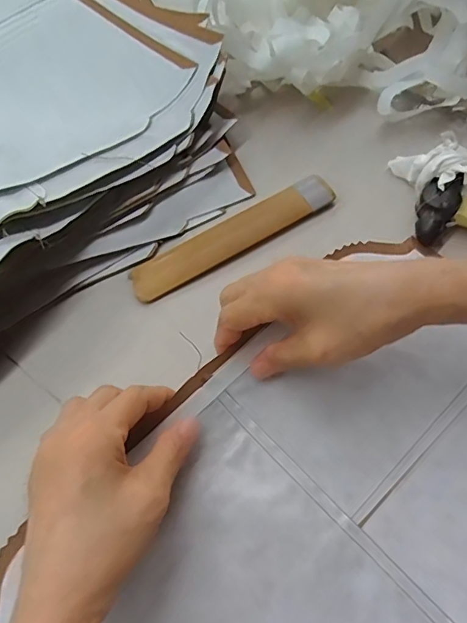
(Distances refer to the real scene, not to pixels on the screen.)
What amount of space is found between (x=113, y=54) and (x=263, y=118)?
13.8 centimetres

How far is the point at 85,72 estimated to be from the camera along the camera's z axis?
396 mm

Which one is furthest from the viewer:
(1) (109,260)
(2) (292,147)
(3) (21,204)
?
(2) (292,147)

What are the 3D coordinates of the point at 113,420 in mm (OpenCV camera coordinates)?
(-62, 56, 246)

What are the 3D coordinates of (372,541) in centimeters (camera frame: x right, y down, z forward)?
(8.1, 13.4, 27.8)

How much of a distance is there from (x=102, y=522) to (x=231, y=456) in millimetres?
102

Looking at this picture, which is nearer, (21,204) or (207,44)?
(21,204)

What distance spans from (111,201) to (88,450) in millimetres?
196

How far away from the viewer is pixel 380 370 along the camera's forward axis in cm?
32.4

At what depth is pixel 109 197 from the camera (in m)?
0.356

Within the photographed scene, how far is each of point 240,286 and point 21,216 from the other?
0.147 m

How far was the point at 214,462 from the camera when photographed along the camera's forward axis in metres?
0.300

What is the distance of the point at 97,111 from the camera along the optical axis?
1.222ft

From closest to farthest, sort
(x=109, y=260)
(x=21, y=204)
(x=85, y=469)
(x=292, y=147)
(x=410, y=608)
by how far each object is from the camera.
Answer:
1. (x=85, y=469)
2. (x=410, y=608)
3. (x=21, y=204)
4. (x=109, y=260)
5. (x=292, y=147)

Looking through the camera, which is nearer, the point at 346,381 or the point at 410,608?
the point at 410,608

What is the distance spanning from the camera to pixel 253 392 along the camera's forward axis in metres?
0.316

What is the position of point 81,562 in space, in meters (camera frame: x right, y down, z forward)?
(-0.067, 0.111, 0.211)

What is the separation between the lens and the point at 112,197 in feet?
1.170

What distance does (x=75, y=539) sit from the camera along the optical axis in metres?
0.215

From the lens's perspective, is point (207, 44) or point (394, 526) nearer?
point (394, 526)

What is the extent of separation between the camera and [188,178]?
14.96 inches

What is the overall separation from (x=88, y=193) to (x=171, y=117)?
3.91 inches

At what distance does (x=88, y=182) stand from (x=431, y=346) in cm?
26.4
